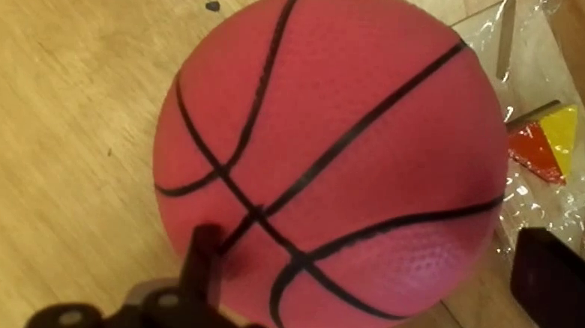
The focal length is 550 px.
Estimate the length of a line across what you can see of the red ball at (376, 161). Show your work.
Physical size ≈ 10.7 cm
Edge pixels: (153, 161), (506, 161)
Size in the image = 506 − 153 = 353 px
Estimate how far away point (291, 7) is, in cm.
15.8
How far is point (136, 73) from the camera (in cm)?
24.9
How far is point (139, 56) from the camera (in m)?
0.249
